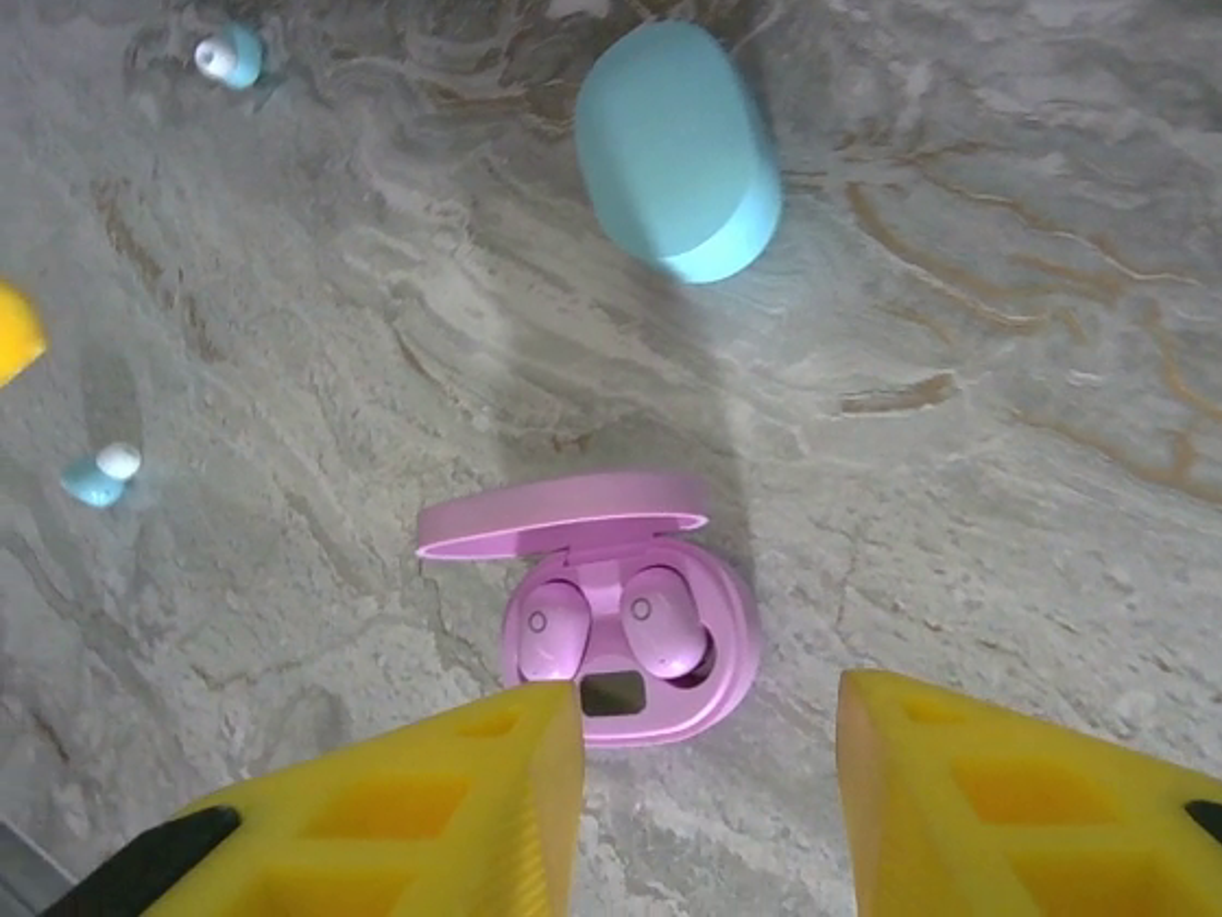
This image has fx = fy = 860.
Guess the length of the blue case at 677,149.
2.4 inches
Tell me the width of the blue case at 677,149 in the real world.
1.6 inches
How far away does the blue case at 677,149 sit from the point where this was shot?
7.2 inches
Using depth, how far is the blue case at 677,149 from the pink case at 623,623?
3.9 inches
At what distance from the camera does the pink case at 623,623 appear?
6.7 inches
